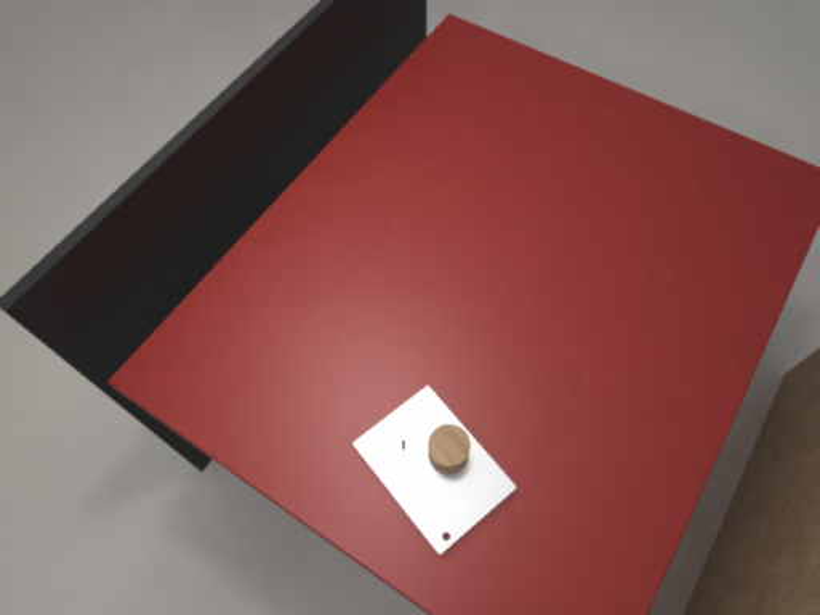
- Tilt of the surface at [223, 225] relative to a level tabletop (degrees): 90
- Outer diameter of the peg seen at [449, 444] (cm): 5.4
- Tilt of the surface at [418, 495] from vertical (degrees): 90
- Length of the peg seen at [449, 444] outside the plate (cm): 4.4
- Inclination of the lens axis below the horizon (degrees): 62
